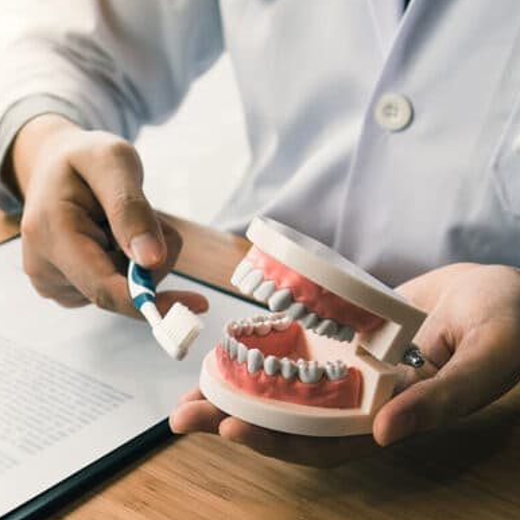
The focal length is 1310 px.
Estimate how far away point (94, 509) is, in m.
0.532
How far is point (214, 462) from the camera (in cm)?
55.8
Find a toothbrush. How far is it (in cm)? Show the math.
Position in the image: (173, 321)
Edge pixels: (128, 262), (189, 350)
Size in the image = √((189 − 128)² + (350 − 262)²) = 107 px
Real size ≈ 4.5 cm
Distance = focal length × real size ÷ size in the image = 1310 × 4.5 ÷ 107 = 55.1 cm
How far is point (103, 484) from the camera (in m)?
0.545
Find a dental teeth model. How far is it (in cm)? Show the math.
Position in the image: (307, 338)
Edge pixels: (307, 431), (310, 239)
Size in the image = √((310 − 307)² + (431 − 239)²) = 192 px
Real size ≈ 7.6 cm
Distance = focal length × real size ÷ size in the image = 1310 × 7.6 ÷ 192 = 51.9 cm
